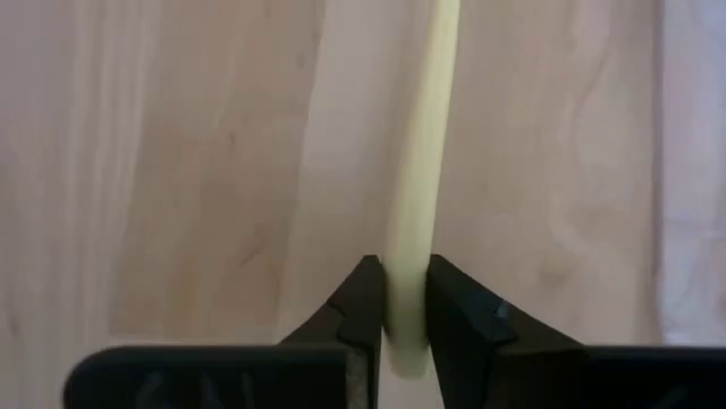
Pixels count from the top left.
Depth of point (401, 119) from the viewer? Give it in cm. ~13.2 cm
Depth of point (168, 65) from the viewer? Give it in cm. ~11.6 cm
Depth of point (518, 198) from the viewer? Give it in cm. ~14.2 cm
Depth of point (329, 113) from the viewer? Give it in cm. ~12.7 cm
